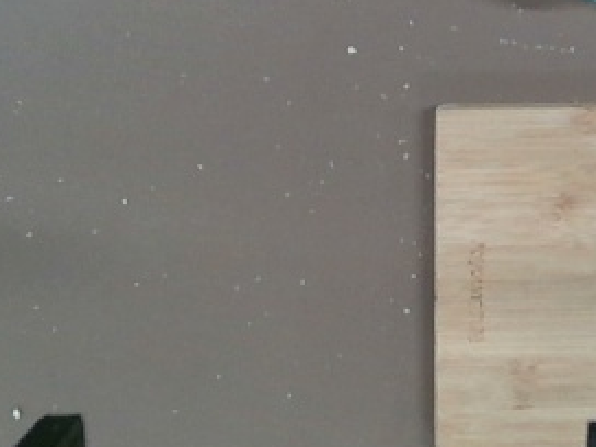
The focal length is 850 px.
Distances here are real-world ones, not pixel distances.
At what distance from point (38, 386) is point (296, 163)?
24.0cm

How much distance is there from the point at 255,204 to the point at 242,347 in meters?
0.101

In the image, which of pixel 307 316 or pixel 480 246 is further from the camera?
pixel 307 316

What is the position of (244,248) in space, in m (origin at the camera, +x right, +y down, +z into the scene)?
(-0.033, 0.015, 0.566)

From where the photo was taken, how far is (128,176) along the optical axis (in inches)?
22.01

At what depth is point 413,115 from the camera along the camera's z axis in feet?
1.722

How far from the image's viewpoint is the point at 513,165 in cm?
51.3

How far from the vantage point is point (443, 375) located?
563 mm

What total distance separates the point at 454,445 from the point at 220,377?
16.4 cm

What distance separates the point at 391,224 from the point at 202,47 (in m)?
0.163

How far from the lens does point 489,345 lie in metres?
0.553

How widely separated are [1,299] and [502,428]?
0.345 m

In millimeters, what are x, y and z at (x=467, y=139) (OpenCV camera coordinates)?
(105, -52, 512)

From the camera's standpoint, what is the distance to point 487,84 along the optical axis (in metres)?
0.513

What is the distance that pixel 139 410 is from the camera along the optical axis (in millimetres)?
612

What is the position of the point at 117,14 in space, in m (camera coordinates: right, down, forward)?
(-0.110, -0.129, 0.526)

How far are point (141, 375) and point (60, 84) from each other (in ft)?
0.666

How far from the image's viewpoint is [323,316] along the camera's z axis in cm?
57.5

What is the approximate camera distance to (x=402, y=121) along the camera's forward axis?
527 millimetres
